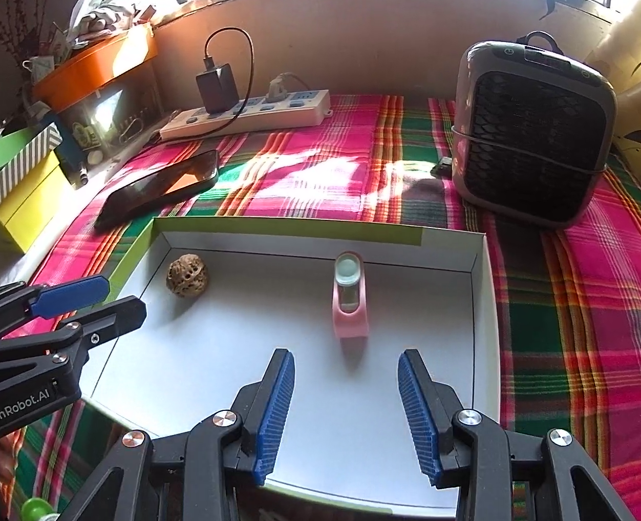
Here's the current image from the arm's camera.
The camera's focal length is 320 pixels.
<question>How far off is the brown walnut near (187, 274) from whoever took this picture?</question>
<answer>Judging by eye, the brown walnut near (187, 274) is 196 millimetres from the camera.</answer>
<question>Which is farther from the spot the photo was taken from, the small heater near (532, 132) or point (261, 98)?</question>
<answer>Looking at the small heater near (532, 132) and point (261, 98), the one further back is point (261, 98).</answer>
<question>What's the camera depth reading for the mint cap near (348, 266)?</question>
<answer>The mint cap near (348, 266) appears at a camera distance of 179 millimetres.</answer>
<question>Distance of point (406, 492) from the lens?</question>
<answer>The z-distance from the camera to point (406, 492) is 113 millimetres.</answer>
